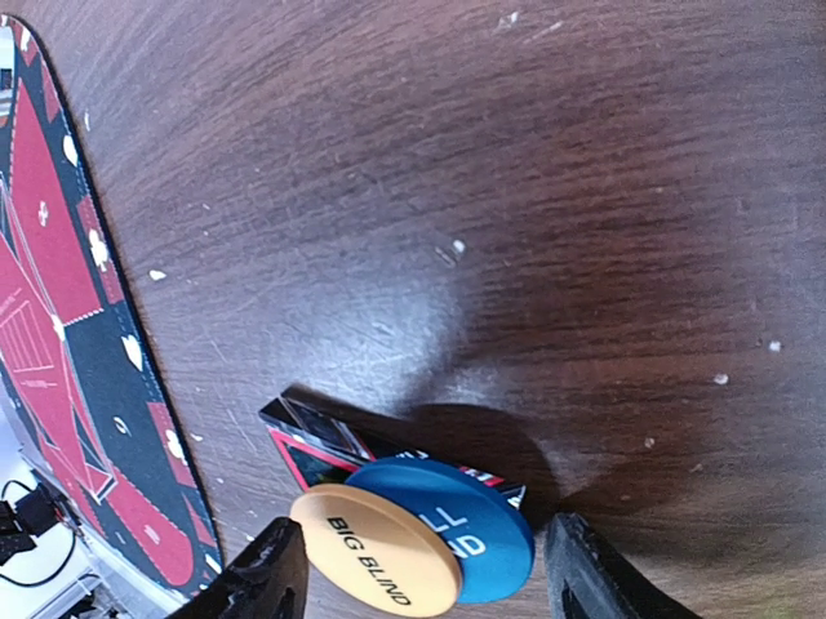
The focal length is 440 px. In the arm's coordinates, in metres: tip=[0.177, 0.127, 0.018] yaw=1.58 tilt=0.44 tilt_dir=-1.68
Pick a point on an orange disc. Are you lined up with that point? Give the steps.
Orange disc: at (368, 544)
Where the gripper would land: (426, 541)
Error right in the picture ≈ -0.013 m
Error up in the picture ≈ -0.002 m
Picture right, in the arm's axes = (cos(yaw), sin(yaw)) = (cos(1.58), sin(1.58)) = (-0.009, 1.000)
Picture up, in the arm's axes = (-sin(yaw), cos(yaw)) = (-1.000, -0.009)
Move = error right × picture right + error up × picture up = -0.013 × (-0.009, 1.000) + (-0.002) × (-1.000, -0.009) = (0.002, -0.013) m
New position = tip + move = (0.177, 0.127) + (0.002, -0.013) = (0.179, 0.114) m
Distance to move = √(0.002² + (-0.013)²) = 0.013 m
Lined up (within 0.02 m)? 0.013 < 0.02, so yes
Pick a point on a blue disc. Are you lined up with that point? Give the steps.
Blue disc: at (471, 516)
Where the gripper would land: (426, 541)
Error right in the picture ≈ 0.010 m
Error up in the picture ≈ 0.014 m
Picture right, in the arm's axes = (cos(yaw), sin(yaw)) = (cos(1.58), sin(1.58)) = (-0.009, 1.000)
Picture up, in the arm's axes = (-sin(yaw), cos(yaw)) = (-1.000, -0.009)
Move = error right × picture right + error up × picture up = 0.010 × (-0.009, 1.000) + 0.014 × (-1.000, -0.009) = (-0.014, 0.010) m
New position = tip + move = (0.177, 0.127) + (-0.014, 0.010) = (0.163, 0.137) m
Distance to move = √((-0.014)² + 0.010²) = 0.017 m
Lined up (within 0.02 m)? 0.017 < 0.02, so yes
